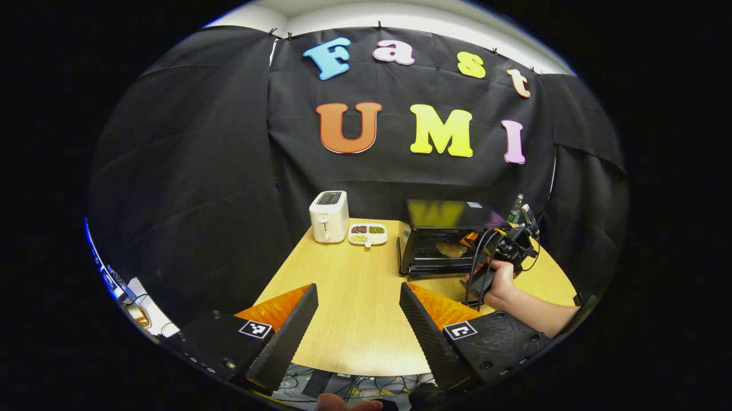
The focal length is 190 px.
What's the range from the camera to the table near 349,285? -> 0.47 metres.
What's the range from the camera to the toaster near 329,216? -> 0.60 metres.
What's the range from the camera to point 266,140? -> 0.68 metres.
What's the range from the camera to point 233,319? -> 0.06 metres.
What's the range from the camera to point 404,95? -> 0.68 metres.
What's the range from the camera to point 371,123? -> 0.75 metres.
